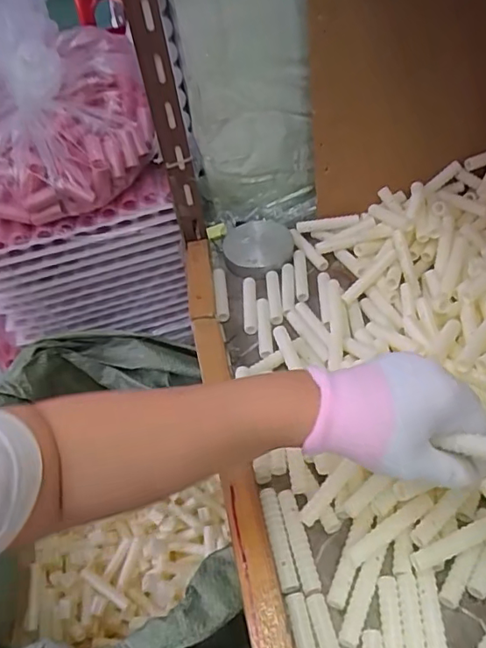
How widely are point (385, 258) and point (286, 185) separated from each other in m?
0.208

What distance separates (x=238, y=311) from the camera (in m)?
0.610

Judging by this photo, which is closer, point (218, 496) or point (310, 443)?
point (310, 443)

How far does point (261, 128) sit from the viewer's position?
0.678 meters

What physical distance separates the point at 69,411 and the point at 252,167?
0.439 m

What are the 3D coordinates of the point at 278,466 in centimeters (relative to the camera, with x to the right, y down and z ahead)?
(3.0, 12.0, 45.1)

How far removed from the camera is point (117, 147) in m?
0.694

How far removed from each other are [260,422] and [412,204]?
368mm

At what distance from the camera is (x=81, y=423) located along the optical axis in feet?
1.200

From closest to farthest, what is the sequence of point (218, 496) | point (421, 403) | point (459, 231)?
point (421, 403)
point (459, 231)
point (218, 496)

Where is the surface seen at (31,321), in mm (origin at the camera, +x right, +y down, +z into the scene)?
(-308, -4, 795)

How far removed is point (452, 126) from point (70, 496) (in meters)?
0.620

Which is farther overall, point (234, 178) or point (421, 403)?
point (234, 178)

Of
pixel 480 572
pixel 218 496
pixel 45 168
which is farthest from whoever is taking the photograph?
pixel 218 496

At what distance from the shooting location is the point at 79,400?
37.4 centimetres

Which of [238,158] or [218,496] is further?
[218,496]

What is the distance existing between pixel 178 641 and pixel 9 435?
9.85 inches

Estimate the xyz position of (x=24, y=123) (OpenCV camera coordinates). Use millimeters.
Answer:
(-283, -261, 704)

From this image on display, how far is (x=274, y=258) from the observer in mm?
652

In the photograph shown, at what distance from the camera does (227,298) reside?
62.4cm

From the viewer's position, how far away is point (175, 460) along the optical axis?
350mm

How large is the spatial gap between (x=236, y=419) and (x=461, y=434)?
0.142 metres

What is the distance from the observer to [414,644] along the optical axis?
36.0cm
